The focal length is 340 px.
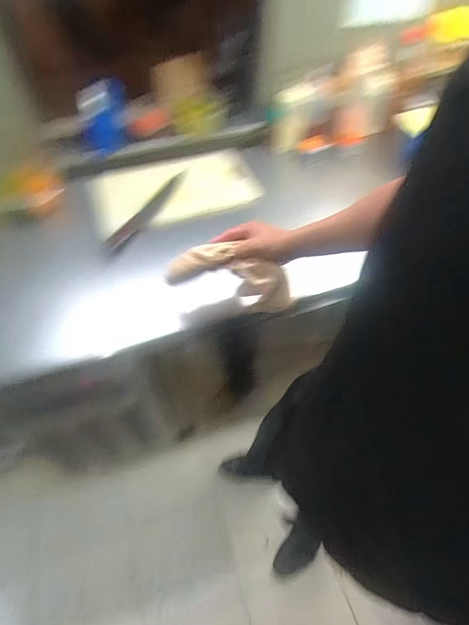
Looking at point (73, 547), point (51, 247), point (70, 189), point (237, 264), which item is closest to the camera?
point (237, 264)

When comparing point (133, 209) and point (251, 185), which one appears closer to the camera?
point (251, 185)

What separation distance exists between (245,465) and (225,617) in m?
0.393

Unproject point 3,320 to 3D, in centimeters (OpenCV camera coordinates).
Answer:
(-54.9, 2.0, 81.5)

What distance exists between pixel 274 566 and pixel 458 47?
1620mm

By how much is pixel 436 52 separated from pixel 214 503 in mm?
1551

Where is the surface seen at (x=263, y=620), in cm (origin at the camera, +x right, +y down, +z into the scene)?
(8.1, 85.3, 95.0)

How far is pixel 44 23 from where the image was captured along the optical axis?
0.790 metres

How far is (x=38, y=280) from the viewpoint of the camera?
831mm

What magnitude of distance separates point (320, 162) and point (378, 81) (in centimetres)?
28.4

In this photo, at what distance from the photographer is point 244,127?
3.194 feet

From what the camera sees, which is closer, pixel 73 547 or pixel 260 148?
pixel 260 148

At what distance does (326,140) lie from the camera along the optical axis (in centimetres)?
102.4

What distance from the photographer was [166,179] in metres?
0.970

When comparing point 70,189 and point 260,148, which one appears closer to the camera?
point 70,189

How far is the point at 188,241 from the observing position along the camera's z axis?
35.05 inches

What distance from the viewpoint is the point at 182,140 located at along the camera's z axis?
0.936 m

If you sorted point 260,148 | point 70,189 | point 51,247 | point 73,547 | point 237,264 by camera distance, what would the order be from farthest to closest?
point 73,547
point 260,148
point 70,189
point 51,247
point 237,264

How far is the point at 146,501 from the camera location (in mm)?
1143

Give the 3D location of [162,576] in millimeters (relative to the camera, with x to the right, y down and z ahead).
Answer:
(-215, 791, 1027)

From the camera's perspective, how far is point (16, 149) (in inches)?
34.07

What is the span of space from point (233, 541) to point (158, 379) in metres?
0.579

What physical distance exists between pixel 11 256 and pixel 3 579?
0.968 metres
